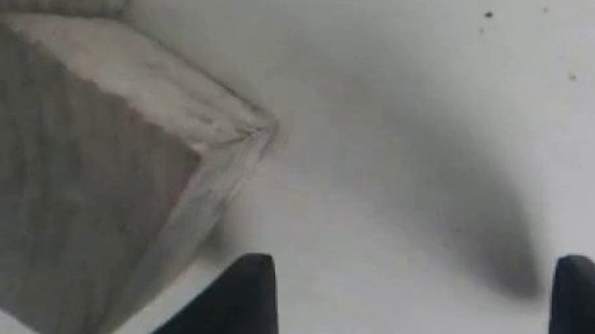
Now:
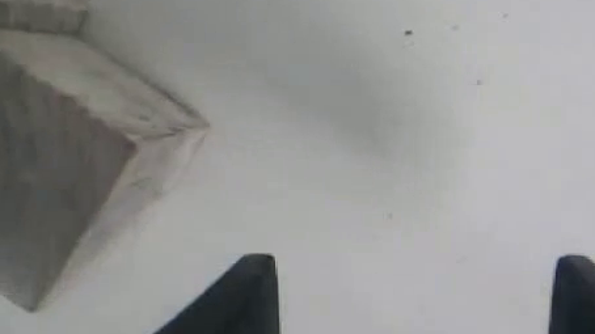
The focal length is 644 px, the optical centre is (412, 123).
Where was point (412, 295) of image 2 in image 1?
[470, 322]
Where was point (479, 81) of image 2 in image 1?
[567, 74]
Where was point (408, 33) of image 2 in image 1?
[488, 15]
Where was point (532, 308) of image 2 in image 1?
out of view
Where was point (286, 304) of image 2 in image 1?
[323, 322]
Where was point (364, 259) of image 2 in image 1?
[417, 277]
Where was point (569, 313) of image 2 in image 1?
on the gripper
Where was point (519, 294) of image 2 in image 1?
out of view
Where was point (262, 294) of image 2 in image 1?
on the gripper
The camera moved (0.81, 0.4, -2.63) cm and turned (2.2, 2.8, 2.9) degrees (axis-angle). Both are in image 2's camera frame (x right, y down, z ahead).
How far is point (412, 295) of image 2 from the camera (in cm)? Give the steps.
In image 1: (470, 322)
Lens distortion: small
Corrected for the turn = (470, 322) rotated by (-2.2, -2.8, -2.9) degrees = (450, 346)
Parallax in y = 346 - 295 = 51 px
Pixels from centre = 346 - 123 = 223 px
Depth = (focal length * move down - pixels from centre * move ahead) / parallax = (644 * 0.4 - 223 * (-2.63)) / 51 = (257.6 - (-586.49)) / 51 = 844.09 / 51 = 16.6 cm
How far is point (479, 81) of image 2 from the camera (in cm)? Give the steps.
In image 1: (567, 74)
Lens distortion: small
Corrected for the turn = (567, 74) rotated by (-2.2, -2.8, -2.9) degrees = (532, 92)
Parallax in x = 532 - 479 = 53 px
Pixels from centre = 532 - 412 = 120 px
Depth = (focal length * move right - pixels from centre * move ahead) / parallax = (644 * 0.81 - 120 * (-2.63)) / 53 = (521.64 - (-315.6)) / 53 = 837.24 / 53 = 15.8 cm
